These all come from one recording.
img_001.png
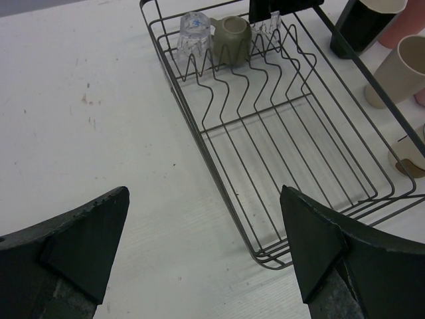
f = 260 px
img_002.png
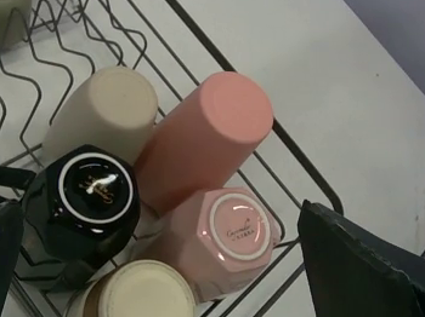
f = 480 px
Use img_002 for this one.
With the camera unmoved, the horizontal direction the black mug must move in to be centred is right.
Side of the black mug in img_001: right.
